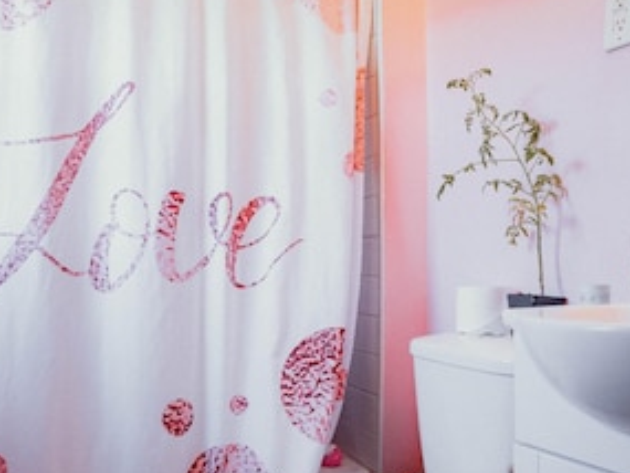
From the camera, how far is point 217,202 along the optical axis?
163cm

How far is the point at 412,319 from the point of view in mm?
1849

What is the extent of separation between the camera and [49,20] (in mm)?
1503

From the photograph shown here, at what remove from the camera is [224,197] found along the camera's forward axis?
1.64m

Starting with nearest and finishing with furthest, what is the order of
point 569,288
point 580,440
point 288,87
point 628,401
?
point 628,401 < point 580,440 < point 569,288 < point 288,87

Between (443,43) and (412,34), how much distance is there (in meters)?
0.10

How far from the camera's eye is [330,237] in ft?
5.65

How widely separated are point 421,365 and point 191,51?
911mm

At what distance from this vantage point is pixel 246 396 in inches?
64.2

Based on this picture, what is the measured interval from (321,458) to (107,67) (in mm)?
1089

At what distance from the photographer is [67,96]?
1.51 meters

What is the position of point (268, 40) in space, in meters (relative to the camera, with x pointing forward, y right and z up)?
(1.71, -0.12, 0.48)

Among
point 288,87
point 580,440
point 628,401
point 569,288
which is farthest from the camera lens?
point 288,87

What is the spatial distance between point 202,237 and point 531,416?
0.90m

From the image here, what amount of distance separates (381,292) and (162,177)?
667 millimetres

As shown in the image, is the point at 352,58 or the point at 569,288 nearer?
the point at 569,288

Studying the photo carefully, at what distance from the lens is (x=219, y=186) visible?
5.37ft

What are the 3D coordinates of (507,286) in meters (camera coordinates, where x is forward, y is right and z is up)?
(1.57, 0.43, -0.12)

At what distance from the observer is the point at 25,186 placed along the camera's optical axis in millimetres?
1464

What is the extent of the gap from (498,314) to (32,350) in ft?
3.39

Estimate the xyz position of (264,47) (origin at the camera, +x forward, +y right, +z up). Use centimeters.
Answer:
(170, -13, 46)

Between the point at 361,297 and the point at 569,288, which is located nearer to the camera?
the point at 569,288

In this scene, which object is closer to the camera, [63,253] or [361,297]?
[63,253]
